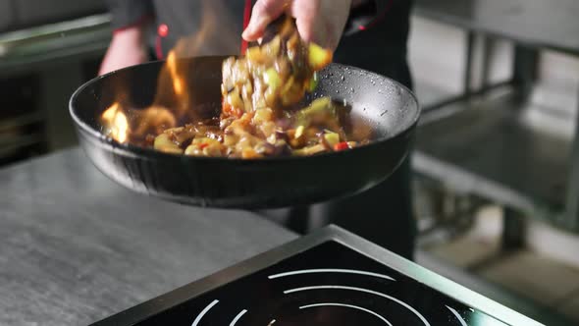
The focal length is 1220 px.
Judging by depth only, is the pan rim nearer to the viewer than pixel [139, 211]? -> Yes
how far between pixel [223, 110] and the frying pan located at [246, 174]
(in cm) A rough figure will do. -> 22
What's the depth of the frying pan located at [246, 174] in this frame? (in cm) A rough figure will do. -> 95
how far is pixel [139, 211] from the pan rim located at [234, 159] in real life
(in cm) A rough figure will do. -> 47
